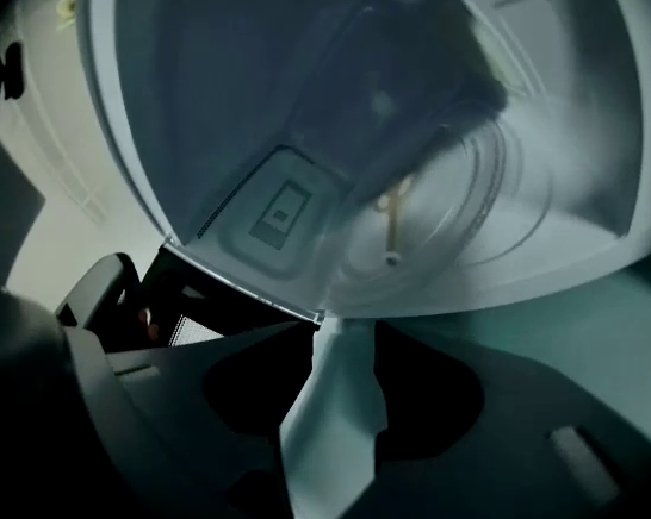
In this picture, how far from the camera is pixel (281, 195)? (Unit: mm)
Around 287 millimeters

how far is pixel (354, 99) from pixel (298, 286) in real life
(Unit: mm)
Around 285 millimeters

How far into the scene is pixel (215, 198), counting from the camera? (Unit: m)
Around 0.211 meters

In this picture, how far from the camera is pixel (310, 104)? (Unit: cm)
Around 22.4 centimeters

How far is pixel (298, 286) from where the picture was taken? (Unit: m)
Around 0.254 meters

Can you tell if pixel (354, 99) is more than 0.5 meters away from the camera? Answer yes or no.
No

